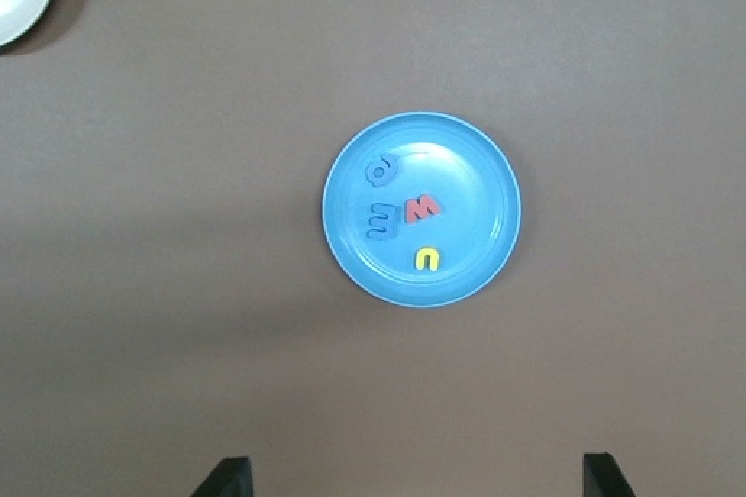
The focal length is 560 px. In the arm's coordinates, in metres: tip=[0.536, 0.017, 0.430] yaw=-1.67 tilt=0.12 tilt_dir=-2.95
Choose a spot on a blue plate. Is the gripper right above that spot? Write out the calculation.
Blue plate: pixel (422, 197)
Where the gripper would land: (427, 222)
Error right in the picture ≈ -0.005 m
Error up in the picture ≈ 0.026 m
Picture right, in the arm's axes = (cos(yaw), sin(yaw)) = (cos(-1.67), sin(-1.67)) = (-0.099, -0.995)
Picture up, in the arm's axes = (-sin(yaw), cos(yaw)) = (0.995, -0.099)
Move = error right × picture right + error up × picture up = -0.005 × (-0.099, -0.995) + 0.026 × (0.995, -0.099) = (0.026, 0.002) m
Goal = tip + move = (0.536, 0.017) + (0.026, 0.002) = (0.562, 0.019) m
Distance to move = √(0.026² + 0.002²) = 0.026 m
Lined up (within 0.02 m)? 0.026 ≥ 0.02, so no
